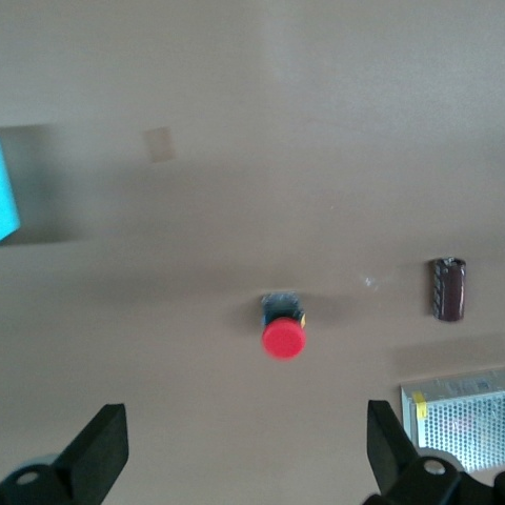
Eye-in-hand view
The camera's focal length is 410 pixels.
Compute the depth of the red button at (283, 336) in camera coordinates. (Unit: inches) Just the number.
15

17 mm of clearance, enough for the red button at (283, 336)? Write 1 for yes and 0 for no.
0

